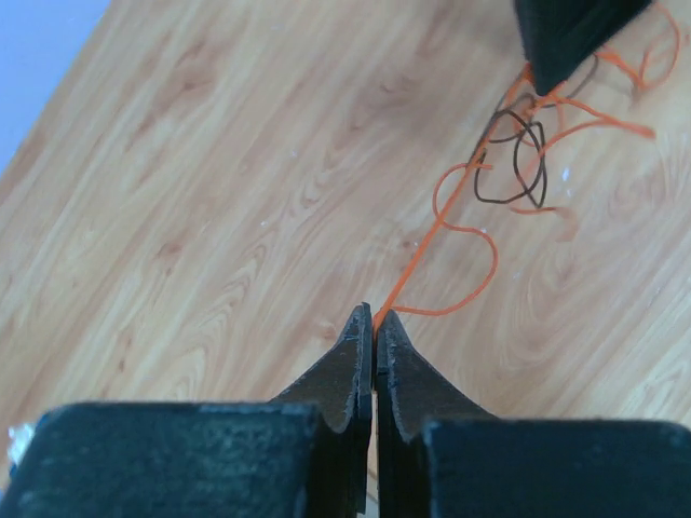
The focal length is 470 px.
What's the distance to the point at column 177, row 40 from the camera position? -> 47.1 cm
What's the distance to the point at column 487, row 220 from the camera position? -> 33.9 cm
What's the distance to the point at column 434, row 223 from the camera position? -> 35.3 cm
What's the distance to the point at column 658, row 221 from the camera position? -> 29.8 cm
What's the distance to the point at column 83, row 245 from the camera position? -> 47.5 cm
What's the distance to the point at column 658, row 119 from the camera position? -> 30.7 cm
